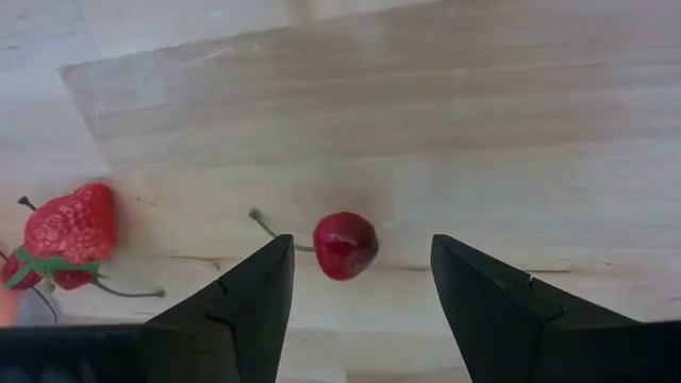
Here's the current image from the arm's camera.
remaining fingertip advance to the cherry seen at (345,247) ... 0.3 inches
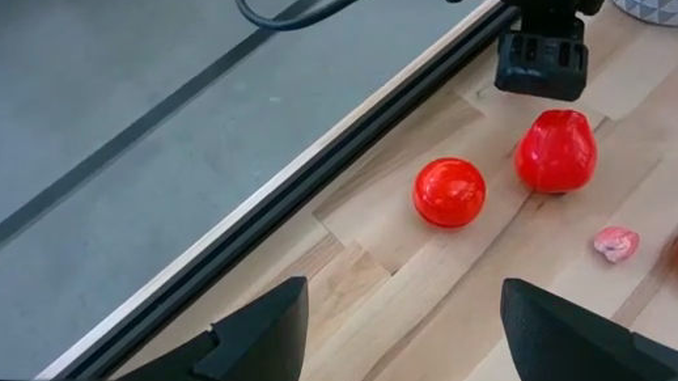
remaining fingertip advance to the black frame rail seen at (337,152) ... 10.5 inches
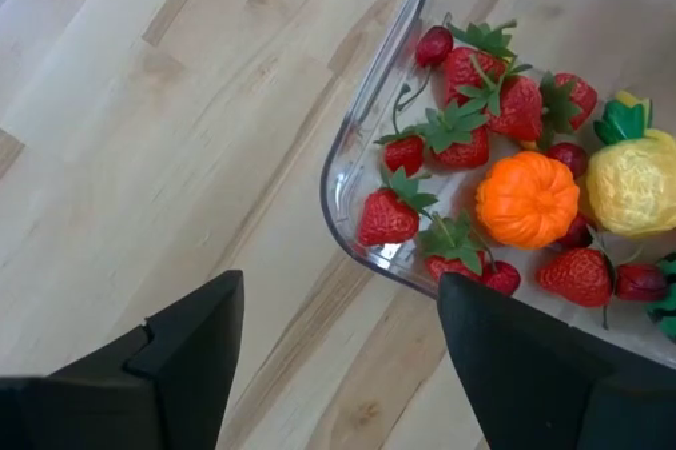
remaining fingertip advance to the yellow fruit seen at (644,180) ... 4.3 inches
